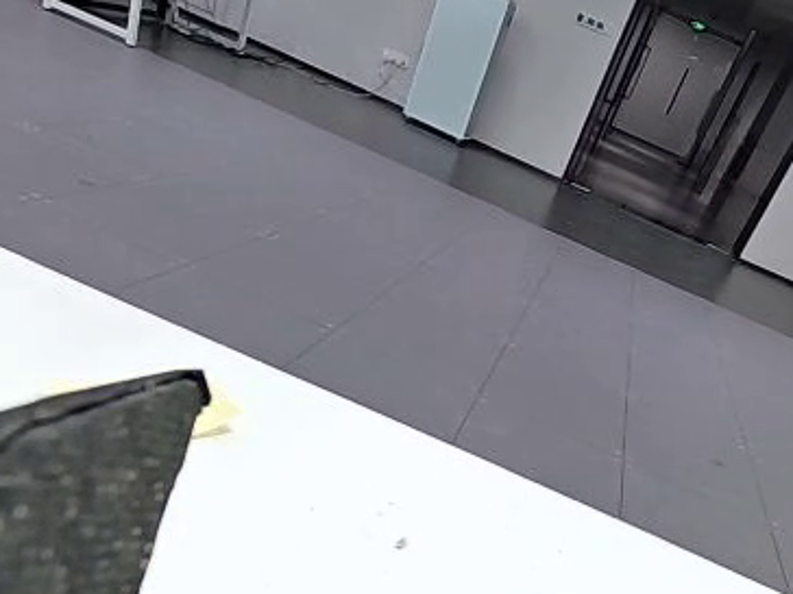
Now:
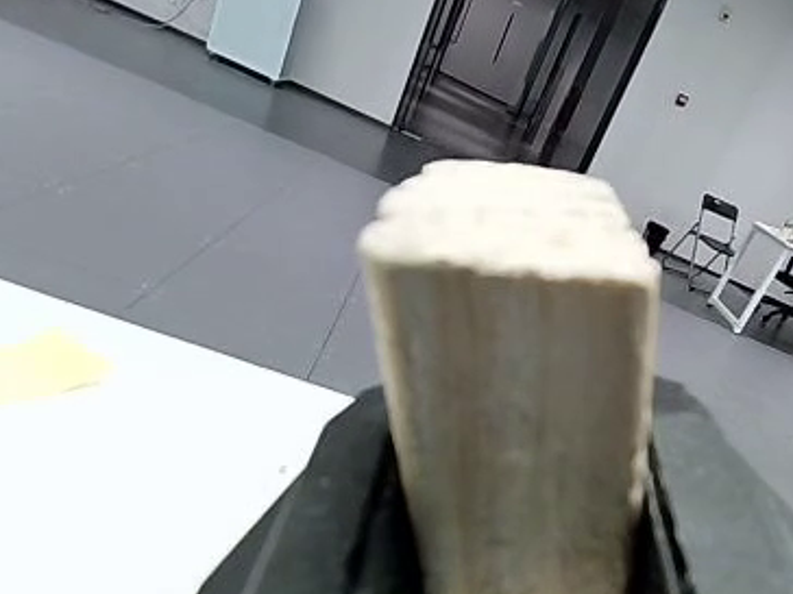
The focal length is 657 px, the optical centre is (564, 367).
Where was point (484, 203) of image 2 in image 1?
moved
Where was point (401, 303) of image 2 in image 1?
moved
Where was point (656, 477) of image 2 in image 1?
moved
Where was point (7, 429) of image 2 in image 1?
hidden
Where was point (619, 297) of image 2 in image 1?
moved
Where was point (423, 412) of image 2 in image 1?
moved
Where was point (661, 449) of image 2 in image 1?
moved
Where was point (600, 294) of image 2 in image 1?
moved
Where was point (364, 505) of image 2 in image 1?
on the gripper
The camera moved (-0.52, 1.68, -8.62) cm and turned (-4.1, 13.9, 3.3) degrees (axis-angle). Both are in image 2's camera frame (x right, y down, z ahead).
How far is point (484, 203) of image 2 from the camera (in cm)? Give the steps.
In image 1: it moved, so can't triangulate
Estimated depth ≈ 6.3 cm
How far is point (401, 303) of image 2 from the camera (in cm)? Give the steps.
In image 1: it moved, so can't triangulate
Estimated depth ≈ 5.5 cm
